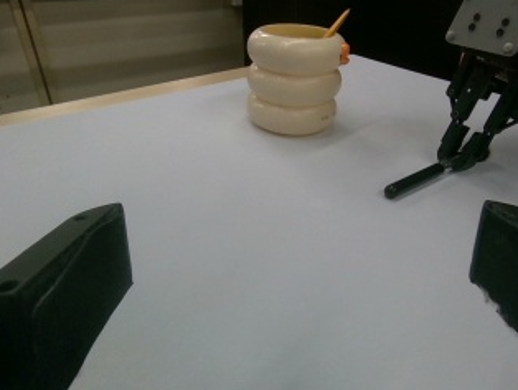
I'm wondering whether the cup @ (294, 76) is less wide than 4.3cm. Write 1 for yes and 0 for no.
0

